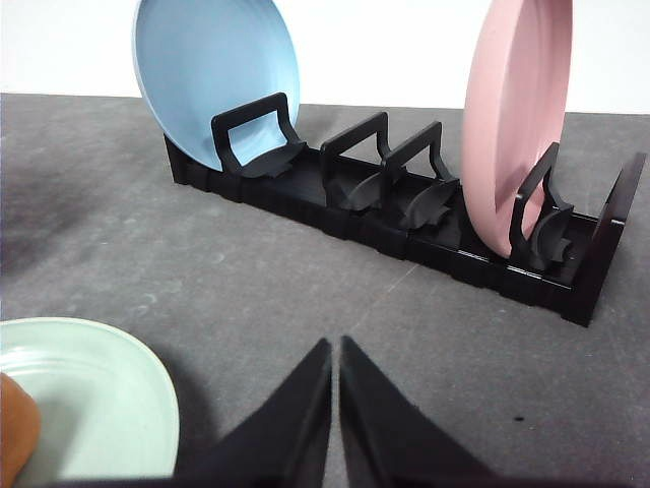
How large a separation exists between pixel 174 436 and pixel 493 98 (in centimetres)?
22.8

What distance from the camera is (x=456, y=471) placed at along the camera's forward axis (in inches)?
2.68

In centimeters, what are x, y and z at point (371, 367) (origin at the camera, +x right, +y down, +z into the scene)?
(0.9, 2.9, 10.5)

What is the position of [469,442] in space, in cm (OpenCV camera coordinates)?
(6.8, 10.0, 23.2)

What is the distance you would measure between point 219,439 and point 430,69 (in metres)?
0.588

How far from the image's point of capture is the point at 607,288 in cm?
33.3

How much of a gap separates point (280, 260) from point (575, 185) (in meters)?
0.315

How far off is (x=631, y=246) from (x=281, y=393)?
384 mm

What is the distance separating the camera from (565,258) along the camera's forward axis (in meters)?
0.347

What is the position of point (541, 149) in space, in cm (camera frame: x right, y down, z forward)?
(17.9, -8.0, 39.7)

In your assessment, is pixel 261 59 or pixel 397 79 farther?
pixel 397 79

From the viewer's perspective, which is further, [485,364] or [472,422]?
[485,364]

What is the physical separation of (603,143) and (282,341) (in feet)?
1.593

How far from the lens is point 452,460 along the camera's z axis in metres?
0.071

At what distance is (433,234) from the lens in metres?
0.384

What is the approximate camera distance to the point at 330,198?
1.262ft

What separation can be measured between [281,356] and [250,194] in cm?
20.0

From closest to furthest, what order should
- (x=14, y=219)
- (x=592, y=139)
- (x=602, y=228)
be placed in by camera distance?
(x=602, y=228)
(x=14, y=219)
(x=592, y=139)

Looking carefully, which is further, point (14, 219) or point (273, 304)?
point (14, 219)

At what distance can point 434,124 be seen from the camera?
40.1 centimetres

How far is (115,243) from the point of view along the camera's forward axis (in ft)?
1.276

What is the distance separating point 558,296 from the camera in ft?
1.007

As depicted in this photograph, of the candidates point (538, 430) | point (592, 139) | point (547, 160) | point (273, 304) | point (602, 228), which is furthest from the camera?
point (592, 139)
